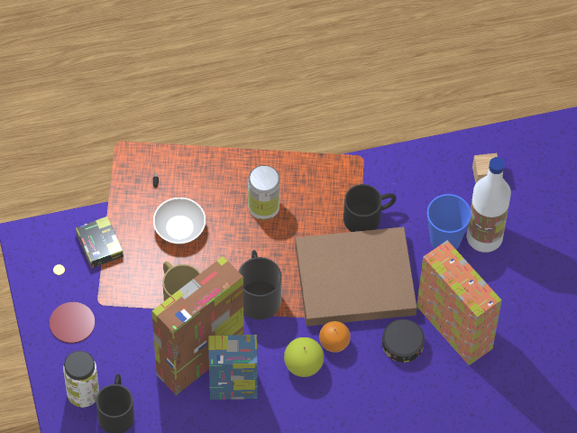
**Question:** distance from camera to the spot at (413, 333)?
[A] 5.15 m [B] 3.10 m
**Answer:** A

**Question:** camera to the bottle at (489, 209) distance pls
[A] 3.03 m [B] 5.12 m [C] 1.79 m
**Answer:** B

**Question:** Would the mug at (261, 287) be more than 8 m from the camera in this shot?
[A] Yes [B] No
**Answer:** B

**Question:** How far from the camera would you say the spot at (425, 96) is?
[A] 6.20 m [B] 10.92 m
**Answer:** A

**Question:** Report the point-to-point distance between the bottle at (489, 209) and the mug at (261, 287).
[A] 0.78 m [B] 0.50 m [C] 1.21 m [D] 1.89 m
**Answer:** B

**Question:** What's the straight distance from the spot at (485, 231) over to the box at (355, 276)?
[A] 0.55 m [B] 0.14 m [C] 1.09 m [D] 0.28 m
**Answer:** D

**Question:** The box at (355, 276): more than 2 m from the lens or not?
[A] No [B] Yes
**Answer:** B

